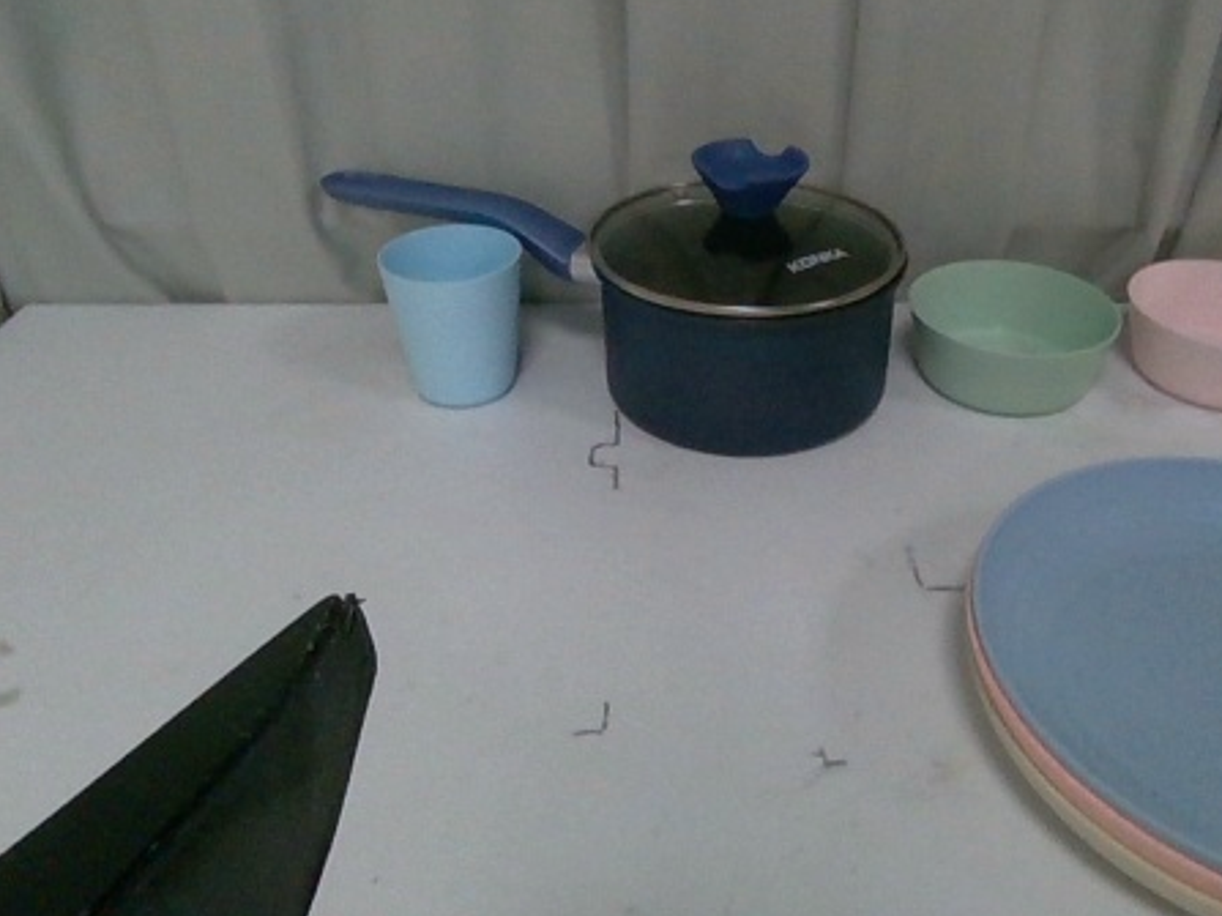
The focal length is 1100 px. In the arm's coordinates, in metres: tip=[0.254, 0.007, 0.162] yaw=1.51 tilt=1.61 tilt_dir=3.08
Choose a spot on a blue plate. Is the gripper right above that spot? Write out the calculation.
Blue plate: at (1127, 581)
Where the gripper would land: below the picture
Offset right in the picture ≈ 0.184 m
Offset up in the picture ≈ 0.293 m
Picture right, in the arm's axes = (cos(yaw), sin(yaw)) = (cos(1.51), sin(1.51)) = (0.061, 0.998)
Picture up, in the arm's axes = (-sin(yaw), cos(yaw)) = (-0.998, 0.061)
Move = offset right × picture right + offset up × picture up = 0.184 × (0.061, 0.998) + 0.293 × (-0.998, 0.061) = (-0.281, 0.202) m
New position = tip + move = (0.254, 0.007) + (-0.281, 0.202) = (-0.027, 0.209) m
Distance to move = √((-0.281)² + 0.202²) = 0.346 m
Lined up (within 0.02 m)? 0.346 ≥ 0.02, so no
